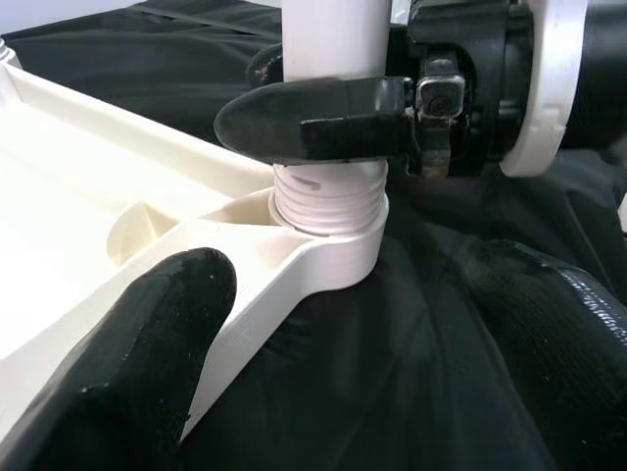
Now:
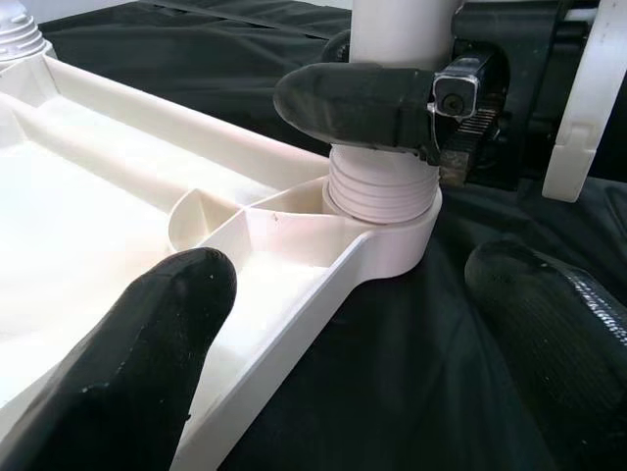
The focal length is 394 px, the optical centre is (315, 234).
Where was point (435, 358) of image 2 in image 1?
[387, 361]
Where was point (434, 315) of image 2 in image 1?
[390, 318]
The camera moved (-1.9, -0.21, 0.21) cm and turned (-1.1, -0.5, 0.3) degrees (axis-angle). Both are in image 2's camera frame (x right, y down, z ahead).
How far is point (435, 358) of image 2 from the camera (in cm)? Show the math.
Same point in image 1: (387, 361)
Lens distortion: small
With the camera's turn undone = (387, 361) rotated by (1.1, 0.5, -0.3) degrees = (391, 353)
Shift in x = 391 - 435 = -44 px
Pixels from centre = 391 - 315 = 76 px
Depth = (focal length * move right - pixels from centre * move ahead) / shift = (394 * (-1.9) - 76 * 0.21) / (-44) = (-748.6 - 15.96) / (-44) = -764.56 / (-44) = 17.4 cm
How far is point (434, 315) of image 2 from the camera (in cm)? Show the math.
Same point in image 1: (390, 318)
Lens distortion: small
With the camera's turn undone = (390, 318) rotated by (1.1, 0.5, -0.3) degrees = (394, 310)
Shift in x = 394 - 434 = -40 px
Pixels from centre = 394 - 315 = 79 px
Depth = (focal length * move right - pixels from centre * move ahead) / shift = (394 * (-1.9) - 79 * 0.21) / (-40) = (-748.6 - 16.59) / (-40) = -765.19 / (-40) = 19.1 cm
